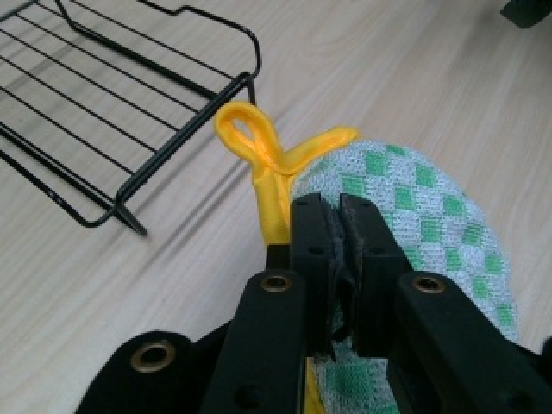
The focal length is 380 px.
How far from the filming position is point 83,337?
0.197 metres

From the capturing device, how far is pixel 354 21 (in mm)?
315

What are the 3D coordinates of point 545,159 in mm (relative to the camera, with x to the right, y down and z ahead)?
(178, -31, 234)

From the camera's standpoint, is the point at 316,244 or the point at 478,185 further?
the point at 478,185

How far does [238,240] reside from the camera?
0.718 feet

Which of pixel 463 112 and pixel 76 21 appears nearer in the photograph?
pixel 463 112

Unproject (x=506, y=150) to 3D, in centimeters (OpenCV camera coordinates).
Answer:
(15.4, -3.7, 23.9)

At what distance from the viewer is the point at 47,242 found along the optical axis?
227mm

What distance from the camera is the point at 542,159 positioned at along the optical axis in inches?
9.23

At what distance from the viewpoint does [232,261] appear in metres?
0.213

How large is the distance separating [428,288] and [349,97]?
0.731ft

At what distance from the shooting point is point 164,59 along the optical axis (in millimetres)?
303

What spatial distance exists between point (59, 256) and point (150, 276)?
0.057 m

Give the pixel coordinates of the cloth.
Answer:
[433, 214]

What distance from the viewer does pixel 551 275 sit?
196 mm

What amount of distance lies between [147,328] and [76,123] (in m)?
0.163

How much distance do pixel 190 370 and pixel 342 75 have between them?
264mm

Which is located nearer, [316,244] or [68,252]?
[316,244]
